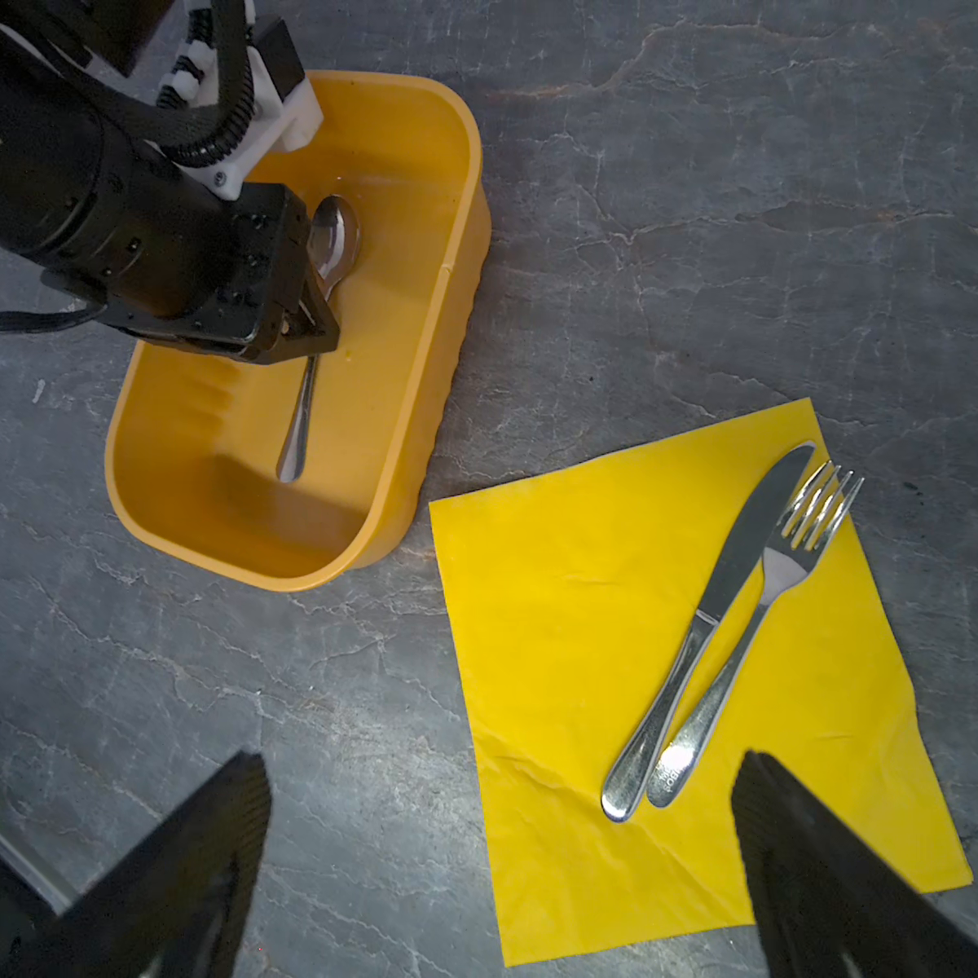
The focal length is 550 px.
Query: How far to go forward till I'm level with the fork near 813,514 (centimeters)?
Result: The fork near 813,514: 15.8 centimeters.
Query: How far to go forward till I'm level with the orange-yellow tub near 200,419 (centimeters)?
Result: The orange-yellow tub near 200,419: 25.0 centimeters.
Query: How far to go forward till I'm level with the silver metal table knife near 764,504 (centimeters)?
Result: The silver metal table knife near 764,504: 16.5 centimeters.
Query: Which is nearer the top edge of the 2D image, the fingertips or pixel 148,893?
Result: The fingertips are closer to the top edge than pixel 148,893.
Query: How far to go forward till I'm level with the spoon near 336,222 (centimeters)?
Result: The spoon near 336,222: 30.1 centimeters.
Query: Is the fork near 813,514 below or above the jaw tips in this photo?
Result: The fork near 813,514 appears above the jaw tips in the photo.
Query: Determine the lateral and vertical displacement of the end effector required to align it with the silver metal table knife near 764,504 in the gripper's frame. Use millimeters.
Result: Move the gripper 130 millimeters to the right and 44 millimeters down.
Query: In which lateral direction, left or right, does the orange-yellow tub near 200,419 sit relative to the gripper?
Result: Hmm, left.
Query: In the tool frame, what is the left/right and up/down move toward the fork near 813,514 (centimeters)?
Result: To line the gripper up with the fork near 813,514 in its own frame, it should move 15.0 centimeters to the right and 4.6 centimeters down.
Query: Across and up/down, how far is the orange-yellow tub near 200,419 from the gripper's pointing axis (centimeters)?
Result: The sideways and vertical offset from the gripper's axis to the orange-yellow tub near 200,419 is 17.7 centimeters to the left and 3.6 centimeters down.
